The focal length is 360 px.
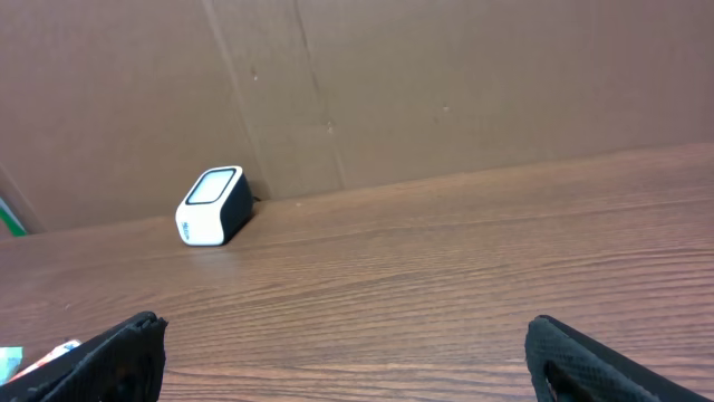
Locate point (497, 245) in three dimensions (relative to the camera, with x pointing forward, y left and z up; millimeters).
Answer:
(412, -163, -52)

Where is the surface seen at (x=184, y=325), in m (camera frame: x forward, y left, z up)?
(0.411, 0.193, -0.144)

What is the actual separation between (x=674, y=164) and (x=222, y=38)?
68.0 centimetres

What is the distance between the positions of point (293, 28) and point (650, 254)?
0.53 m

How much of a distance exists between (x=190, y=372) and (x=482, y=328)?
0.905 feet

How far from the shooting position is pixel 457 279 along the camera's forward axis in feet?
1.24

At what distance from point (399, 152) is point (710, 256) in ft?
1.30

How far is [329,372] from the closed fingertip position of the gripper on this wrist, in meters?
0.24

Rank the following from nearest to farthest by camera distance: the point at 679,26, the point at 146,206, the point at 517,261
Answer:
the point at 517,261 → the point at 679,26 → the point at 146,206

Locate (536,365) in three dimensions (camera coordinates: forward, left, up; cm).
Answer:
(9.1, -4.6, -4.2)

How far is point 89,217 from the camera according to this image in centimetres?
81.8

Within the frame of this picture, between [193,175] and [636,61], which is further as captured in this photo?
[193,175]

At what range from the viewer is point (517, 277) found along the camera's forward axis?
359mm

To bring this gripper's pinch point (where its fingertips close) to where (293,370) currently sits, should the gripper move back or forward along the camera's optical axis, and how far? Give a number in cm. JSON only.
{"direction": "forward", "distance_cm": 22.5}

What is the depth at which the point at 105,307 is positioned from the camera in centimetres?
48.1

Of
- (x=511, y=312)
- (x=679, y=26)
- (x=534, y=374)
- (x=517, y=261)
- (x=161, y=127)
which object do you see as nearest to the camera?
(x=534, y=374)

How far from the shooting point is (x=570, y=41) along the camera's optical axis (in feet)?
1.62

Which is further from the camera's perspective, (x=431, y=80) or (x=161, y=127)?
(x=161, y=127)

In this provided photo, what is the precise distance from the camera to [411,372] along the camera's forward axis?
0.29m

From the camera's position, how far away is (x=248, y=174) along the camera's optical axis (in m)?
0.68

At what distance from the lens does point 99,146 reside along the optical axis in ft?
2.37

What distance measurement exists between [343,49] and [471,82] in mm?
200

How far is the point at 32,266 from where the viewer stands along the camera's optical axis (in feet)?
2.18

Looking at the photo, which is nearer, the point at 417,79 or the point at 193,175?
the point at 417,79

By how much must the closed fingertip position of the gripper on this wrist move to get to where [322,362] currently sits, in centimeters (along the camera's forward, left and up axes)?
(22.5, 2.7, -10.9)

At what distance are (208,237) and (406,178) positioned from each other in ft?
1.11

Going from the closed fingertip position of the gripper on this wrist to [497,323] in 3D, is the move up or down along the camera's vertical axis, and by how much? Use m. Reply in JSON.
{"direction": "down", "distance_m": 0.073}
